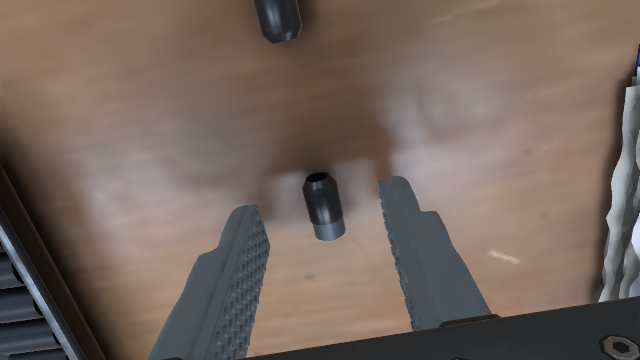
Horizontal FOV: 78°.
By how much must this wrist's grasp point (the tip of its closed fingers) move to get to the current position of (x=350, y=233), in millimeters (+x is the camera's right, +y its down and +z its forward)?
(12, 10, 19)

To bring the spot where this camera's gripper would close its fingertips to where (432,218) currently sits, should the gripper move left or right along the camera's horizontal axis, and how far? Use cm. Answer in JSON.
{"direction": "right", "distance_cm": 3.1}

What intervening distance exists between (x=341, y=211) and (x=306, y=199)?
0.015 metres

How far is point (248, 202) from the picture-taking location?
6.50 inches

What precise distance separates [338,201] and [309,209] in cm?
1.2

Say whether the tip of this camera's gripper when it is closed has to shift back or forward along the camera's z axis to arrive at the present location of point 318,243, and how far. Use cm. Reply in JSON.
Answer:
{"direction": "forward", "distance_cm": 2.1}

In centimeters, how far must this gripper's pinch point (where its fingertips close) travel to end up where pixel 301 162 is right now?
2.2

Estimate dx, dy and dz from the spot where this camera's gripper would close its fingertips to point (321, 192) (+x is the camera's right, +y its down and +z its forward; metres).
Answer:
(0.000, -0.008, -0.004)

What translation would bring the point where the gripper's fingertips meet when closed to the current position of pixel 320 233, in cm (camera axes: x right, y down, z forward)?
(-0.1, 0.8, 0.5)

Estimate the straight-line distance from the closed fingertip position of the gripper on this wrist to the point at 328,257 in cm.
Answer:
3.2

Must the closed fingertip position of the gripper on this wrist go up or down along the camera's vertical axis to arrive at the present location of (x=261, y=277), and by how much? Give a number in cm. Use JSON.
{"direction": "down", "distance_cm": 2.1}

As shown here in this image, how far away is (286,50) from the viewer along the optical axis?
0.140 m

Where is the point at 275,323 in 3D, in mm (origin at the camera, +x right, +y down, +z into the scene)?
(-21, 69, 192)

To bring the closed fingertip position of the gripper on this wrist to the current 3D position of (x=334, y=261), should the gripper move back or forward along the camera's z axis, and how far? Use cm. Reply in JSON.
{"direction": "forward", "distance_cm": 2.5}

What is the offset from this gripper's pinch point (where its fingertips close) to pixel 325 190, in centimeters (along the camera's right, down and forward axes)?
(0.1, -0.9, -0.4)

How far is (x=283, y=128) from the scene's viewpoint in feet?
0.499

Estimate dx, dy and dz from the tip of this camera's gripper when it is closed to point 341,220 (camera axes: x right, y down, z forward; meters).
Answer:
(0.008, 0.003, 0.005)

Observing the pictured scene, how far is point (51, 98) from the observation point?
148 mm

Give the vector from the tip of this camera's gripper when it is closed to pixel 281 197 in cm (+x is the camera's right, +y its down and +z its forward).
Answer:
(-1.7, -0.6, 1.2)

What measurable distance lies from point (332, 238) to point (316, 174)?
0.085 ft
